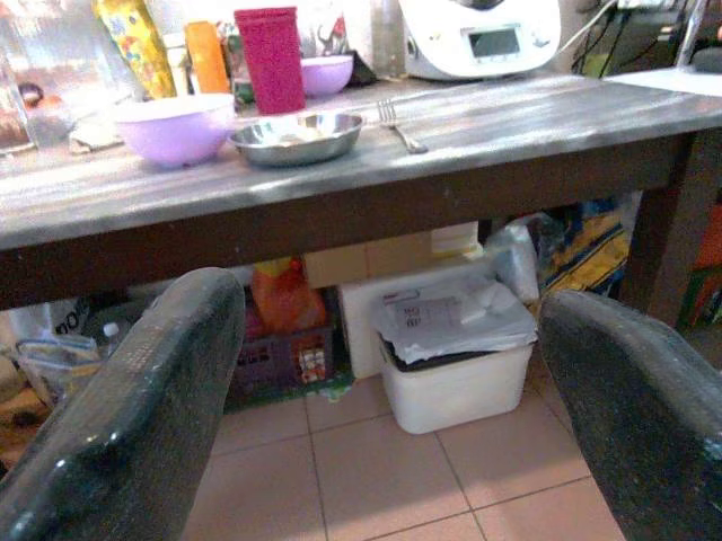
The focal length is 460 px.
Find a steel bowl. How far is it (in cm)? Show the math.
Position in the image: (311, 145)
Opposite edges: (234, 146), (358, 133)
Size in pixels = sqrt((358 - 234)^2 + (146 - 133)^2) = 125 px
Real size: about 13.2 cm
Distance from the camera = focal length * real size / size in pixels = 460 * 13.2 / 125 = 48.6 cm
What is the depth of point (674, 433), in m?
0.063
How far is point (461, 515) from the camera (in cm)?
88.8
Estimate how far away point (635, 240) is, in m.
0.680
